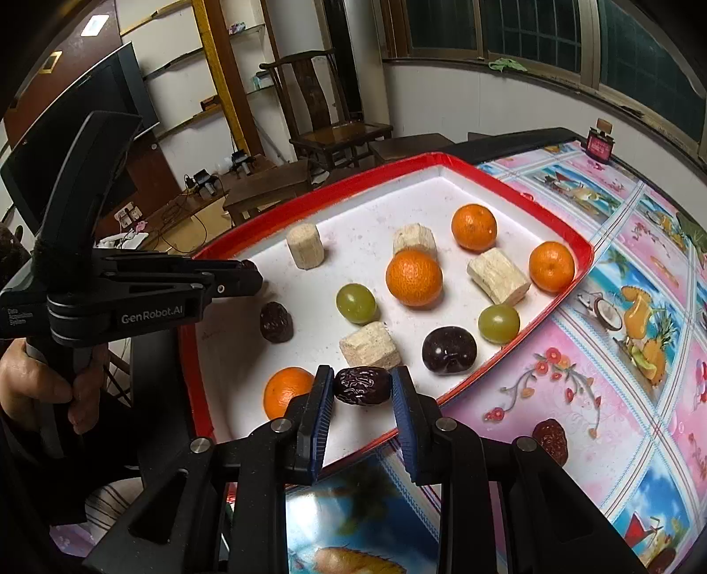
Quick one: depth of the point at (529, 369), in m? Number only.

0.142

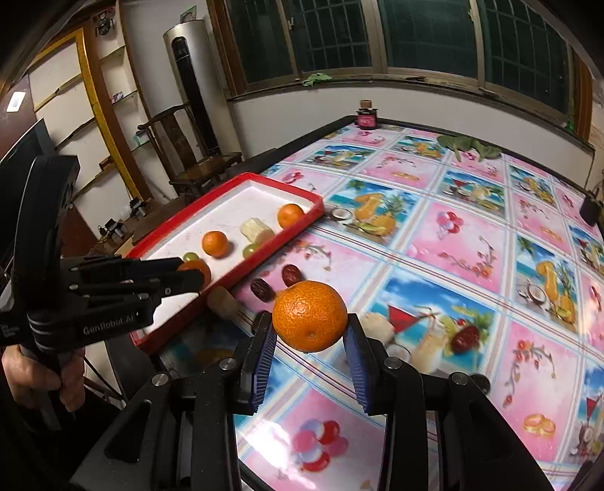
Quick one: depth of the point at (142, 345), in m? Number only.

0.187

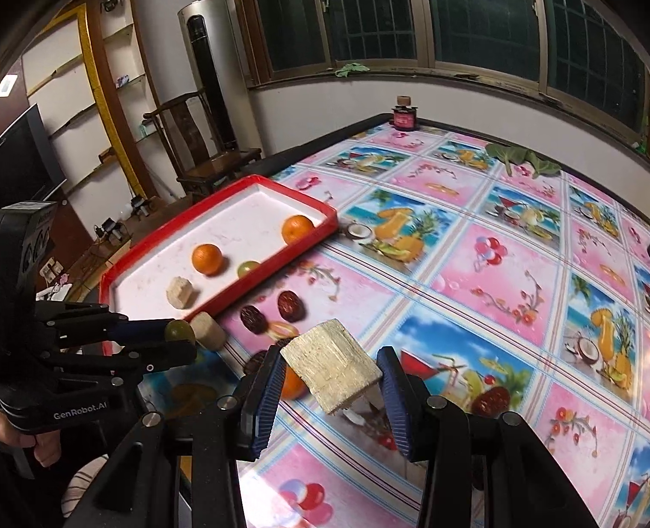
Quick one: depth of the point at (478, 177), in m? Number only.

0.372

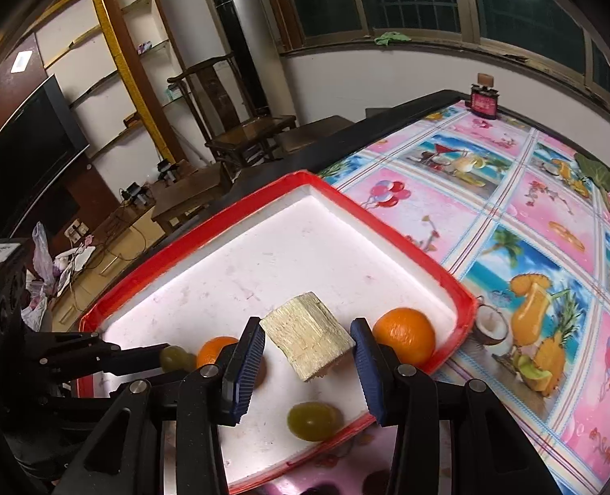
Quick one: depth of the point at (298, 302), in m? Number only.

0.108

